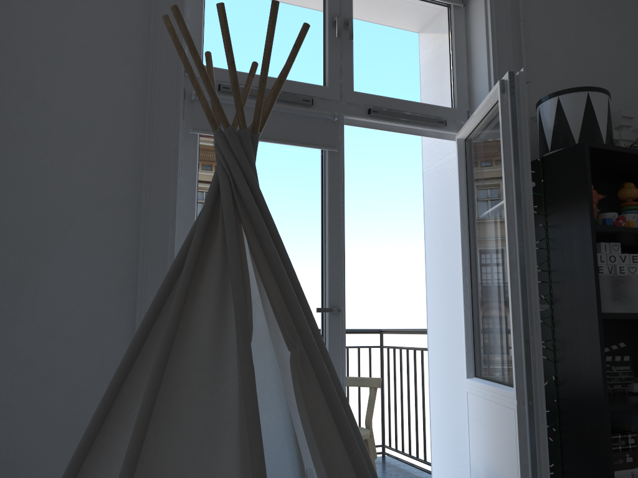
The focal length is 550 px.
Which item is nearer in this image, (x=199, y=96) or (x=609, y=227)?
(x=199, y=96)

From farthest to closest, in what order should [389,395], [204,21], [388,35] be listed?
[389,395] > [388,35] > [204,21]

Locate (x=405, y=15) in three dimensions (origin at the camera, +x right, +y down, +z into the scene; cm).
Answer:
(38, -100, 241)

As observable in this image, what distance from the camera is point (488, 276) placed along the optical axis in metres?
2.05

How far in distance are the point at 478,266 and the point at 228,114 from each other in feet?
3.66

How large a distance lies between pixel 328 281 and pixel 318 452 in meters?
1.08

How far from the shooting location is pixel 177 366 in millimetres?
1001

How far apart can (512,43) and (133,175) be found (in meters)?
1.68

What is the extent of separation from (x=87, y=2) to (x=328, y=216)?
1085 mm

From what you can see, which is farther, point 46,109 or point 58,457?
point 46,109

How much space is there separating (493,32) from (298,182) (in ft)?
3.57

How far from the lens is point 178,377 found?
0.99 m

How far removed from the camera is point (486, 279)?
2.07 metres

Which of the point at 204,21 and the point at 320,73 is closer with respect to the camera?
the point at 204,21

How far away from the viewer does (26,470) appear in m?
1.53

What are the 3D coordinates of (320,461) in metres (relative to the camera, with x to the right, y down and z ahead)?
(0.00, 0.41, 1.03)

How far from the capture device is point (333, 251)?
6.90 ft

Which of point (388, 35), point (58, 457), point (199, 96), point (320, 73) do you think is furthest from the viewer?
point (388, 35)

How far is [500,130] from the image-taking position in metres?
1.83

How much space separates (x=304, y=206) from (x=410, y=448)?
2.55 metres

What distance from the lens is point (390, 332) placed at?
4.28m

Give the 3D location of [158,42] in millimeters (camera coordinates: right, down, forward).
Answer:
(-526, -659, 1810)

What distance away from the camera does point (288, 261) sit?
46.4 inches
